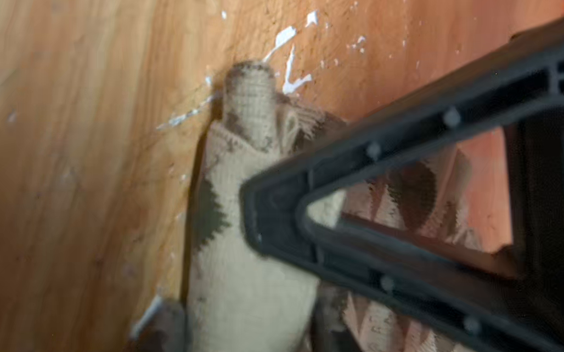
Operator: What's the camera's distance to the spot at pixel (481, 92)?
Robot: 6.4 centimeters.
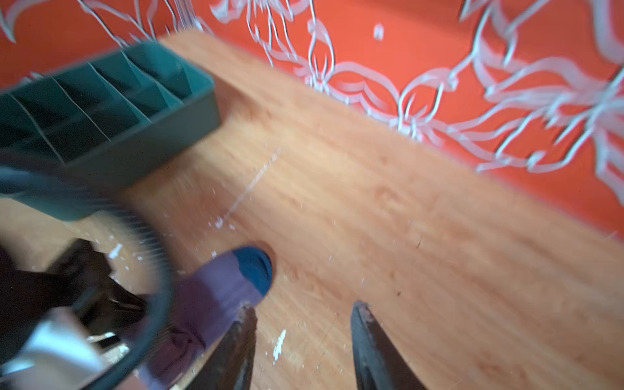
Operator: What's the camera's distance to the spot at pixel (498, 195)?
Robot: 37.8 centimeters.
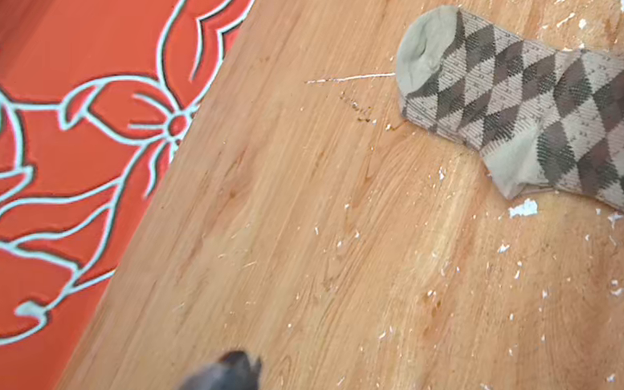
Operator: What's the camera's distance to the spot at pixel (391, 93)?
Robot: 44.5 centimeters.
